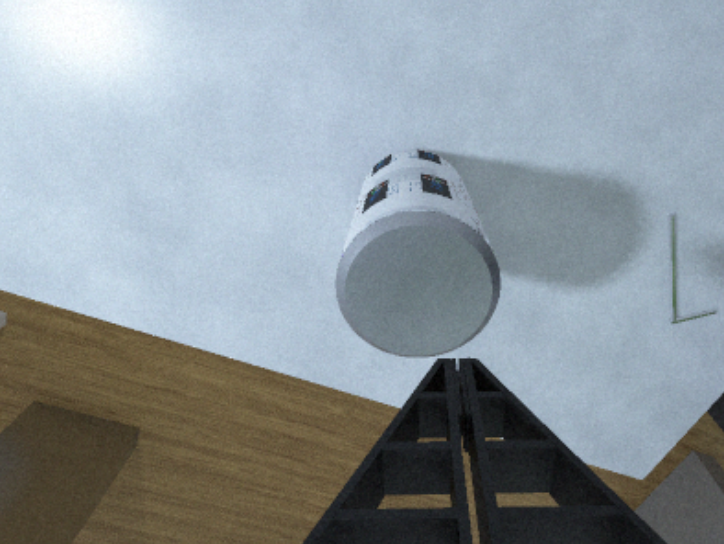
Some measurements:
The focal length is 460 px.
Operator: Which is farther out, the hex key near (673, 280) or the can near (416, 260)?
Robot: The hex key
Operator: Give me the depth of the surface at (423, 144). Report lengths in cm. Roughly is fine.
Robot: 27cm
Operator: nearer the camera? the surface at (136, 234) or the surface at (640, 24)
Robot: The surface at (640, 24)
